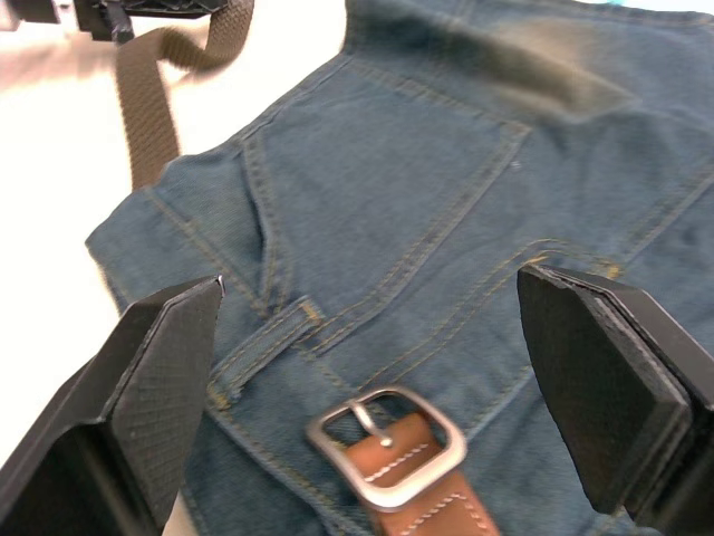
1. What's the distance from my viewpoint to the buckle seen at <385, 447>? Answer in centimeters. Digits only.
15.1
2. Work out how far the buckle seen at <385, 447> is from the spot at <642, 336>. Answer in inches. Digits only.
4.2
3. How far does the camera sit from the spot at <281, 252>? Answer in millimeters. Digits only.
210
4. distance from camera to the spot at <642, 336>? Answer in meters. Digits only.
0.066
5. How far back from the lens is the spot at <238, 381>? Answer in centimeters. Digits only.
17.3
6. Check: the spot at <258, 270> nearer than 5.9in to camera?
Nope
